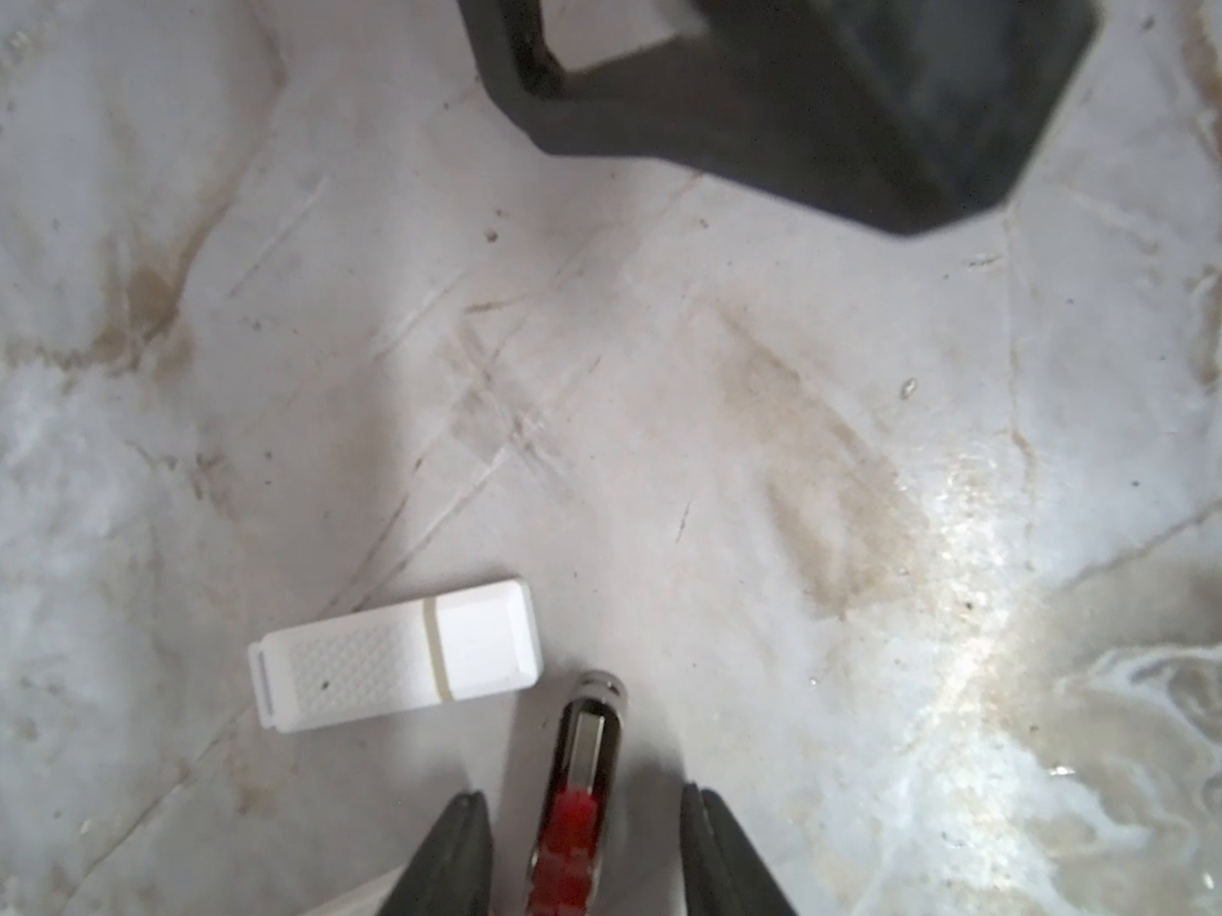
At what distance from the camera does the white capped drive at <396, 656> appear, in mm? Estimated at 97 mm.
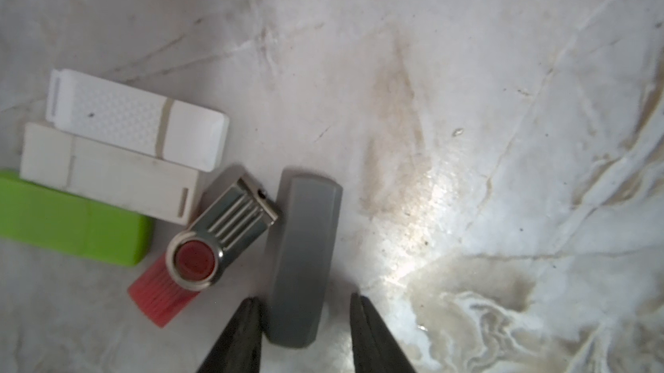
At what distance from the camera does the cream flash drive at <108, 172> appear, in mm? Estimated at 77 mm.
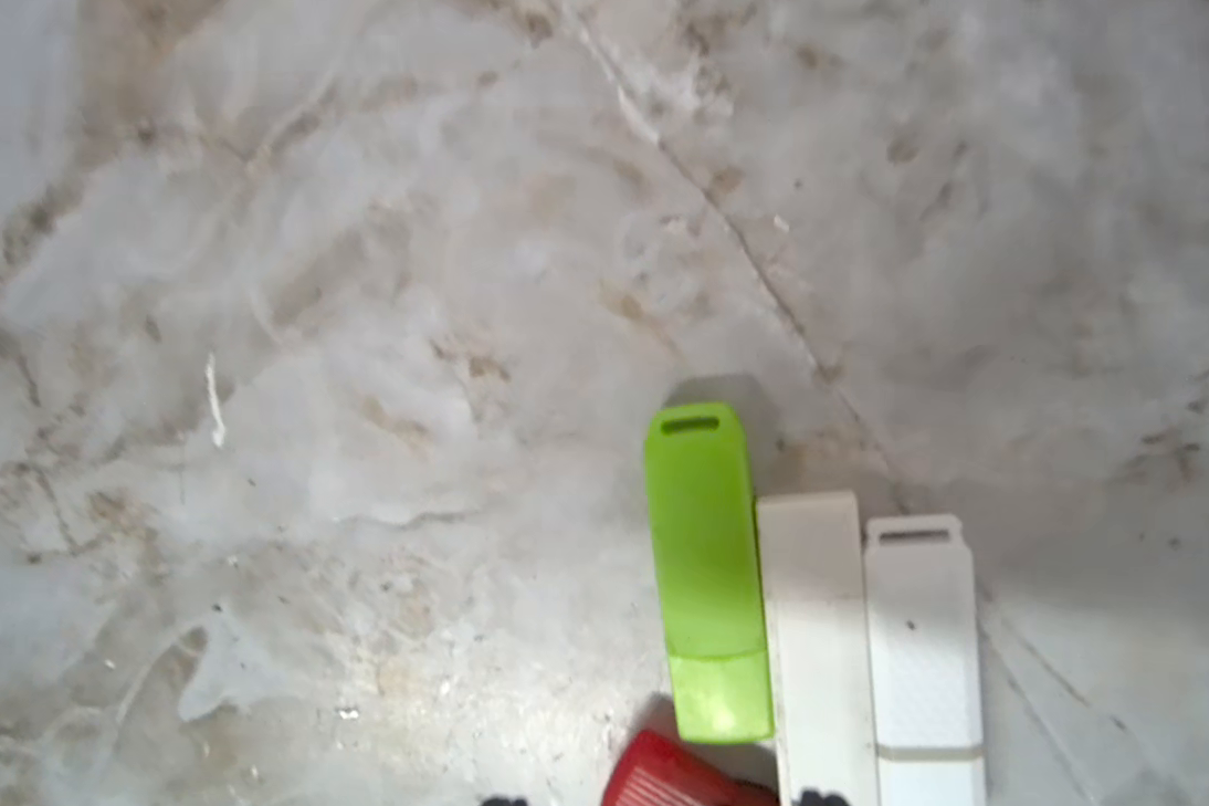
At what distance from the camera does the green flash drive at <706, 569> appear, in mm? Estimated at 133 mm.
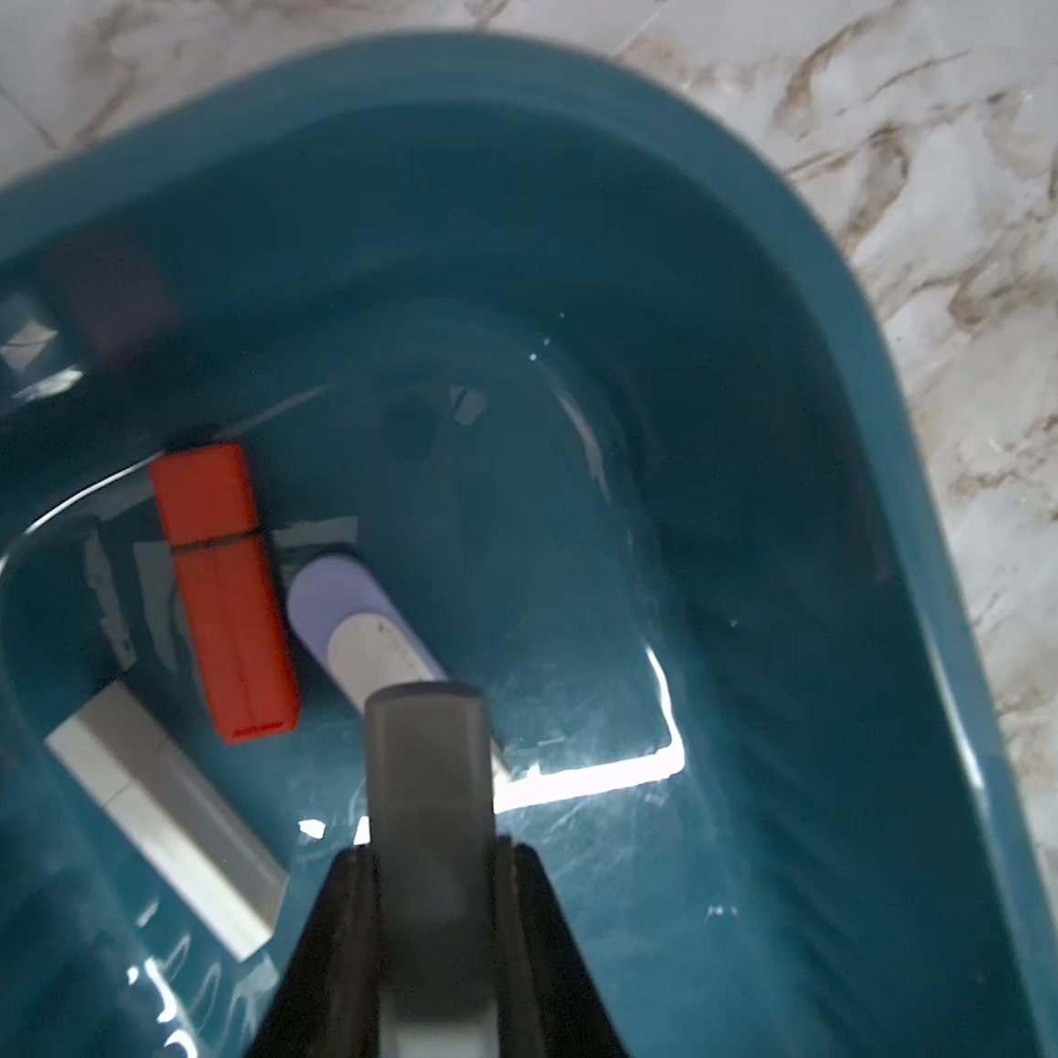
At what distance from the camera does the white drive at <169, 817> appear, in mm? Estimated at 119 mm.
